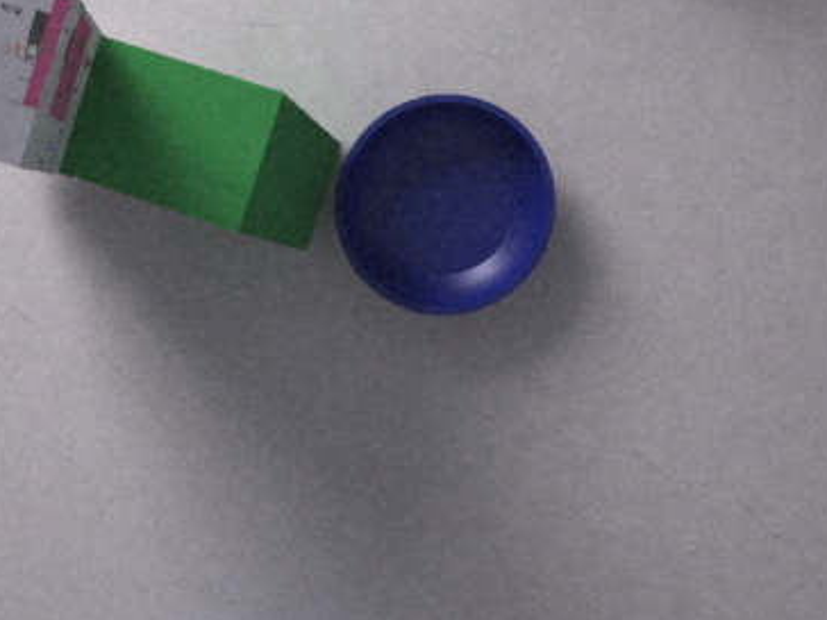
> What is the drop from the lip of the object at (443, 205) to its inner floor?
0.019 metres
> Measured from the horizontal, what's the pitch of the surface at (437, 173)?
0 deg
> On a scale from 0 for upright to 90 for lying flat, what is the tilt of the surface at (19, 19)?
70 deg
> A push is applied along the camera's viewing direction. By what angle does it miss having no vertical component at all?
83 deg
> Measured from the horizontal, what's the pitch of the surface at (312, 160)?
90 deg
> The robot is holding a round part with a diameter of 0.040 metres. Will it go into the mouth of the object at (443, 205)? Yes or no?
yes
